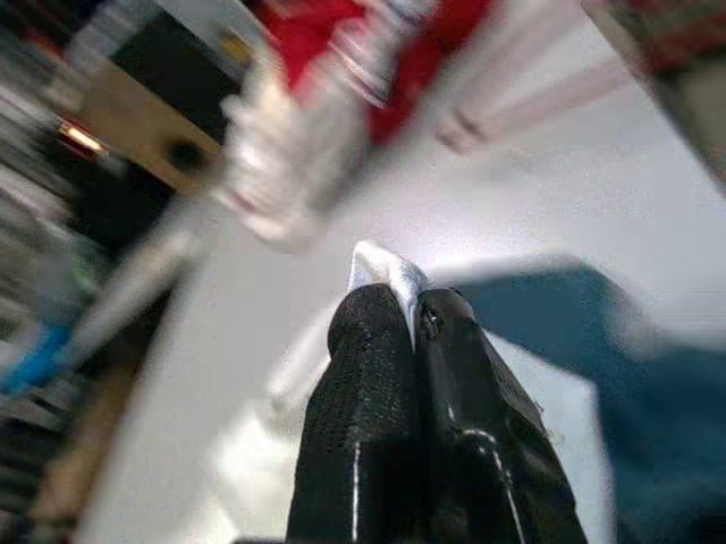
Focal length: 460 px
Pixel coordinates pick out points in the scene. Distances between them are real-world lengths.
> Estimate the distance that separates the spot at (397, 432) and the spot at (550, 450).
21 millimeters.
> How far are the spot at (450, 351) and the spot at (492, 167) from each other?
327 millimeters.
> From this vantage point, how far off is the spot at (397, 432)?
58 millimeters.
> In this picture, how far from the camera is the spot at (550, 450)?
61 millimeters.
